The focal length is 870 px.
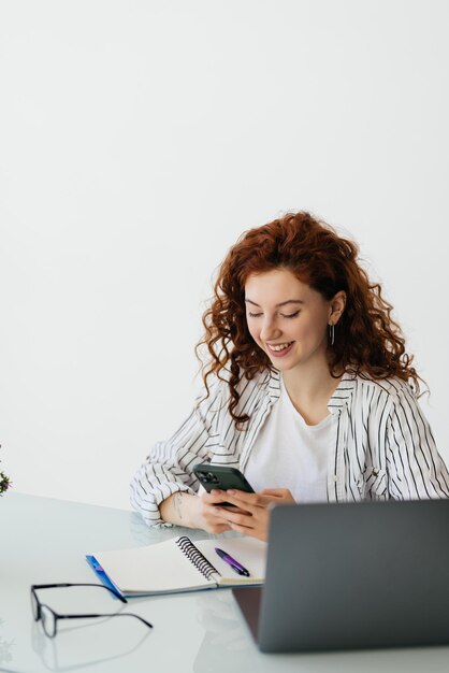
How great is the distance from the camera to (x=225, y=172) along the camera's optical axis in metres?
3.91

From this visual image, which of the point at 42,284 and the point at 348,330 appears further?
the point at 42,284

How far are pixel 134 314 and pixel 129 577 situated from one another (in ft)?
8.78

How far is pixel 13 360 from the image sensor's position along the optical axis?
15.0 feet

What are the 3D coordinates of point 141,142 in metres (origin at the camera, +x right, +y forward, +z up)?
(-0.39, 4.10, 0.92)

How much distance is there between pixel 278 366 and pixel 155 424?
7.18ft

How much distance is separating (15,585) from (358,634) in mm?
626

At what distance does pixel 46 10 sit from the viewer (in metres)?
4.26

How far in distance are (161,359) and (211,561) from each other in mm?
2497

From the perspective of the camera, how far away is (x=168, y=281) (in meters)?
4.09

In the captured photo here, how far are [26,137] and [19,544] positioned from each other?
119 inches

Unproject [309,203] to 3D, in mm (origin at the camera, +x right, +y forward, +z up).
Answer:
(363, 3691, 564)

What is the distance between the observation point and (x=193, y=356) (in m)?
4.06

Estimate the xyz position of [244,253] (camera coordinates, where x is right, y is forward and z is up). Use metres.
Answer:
(0.05, 2.12, 0.20)

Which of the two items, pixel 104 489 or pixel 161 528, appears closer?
pixel 161 528

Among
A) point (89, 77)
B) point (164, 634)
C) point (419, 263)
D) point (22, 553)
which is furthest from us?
point (89, 77)

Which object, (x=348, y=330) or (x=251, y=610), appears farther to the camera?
(x=348, y=330)

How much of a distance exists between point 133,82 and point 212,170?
60 centimetres

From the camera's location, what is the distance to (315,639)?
4.21ft

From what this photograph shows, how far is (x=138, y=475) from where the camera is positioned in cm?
215

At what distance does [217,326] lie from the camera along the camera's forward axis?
7.53 feet

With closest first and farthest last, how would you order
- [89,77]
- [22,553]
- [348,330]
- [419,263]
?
1. [22,553]
2. [348,330]
3. [419,263]
4. [89,77]

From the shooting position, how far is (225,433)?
7.43ft
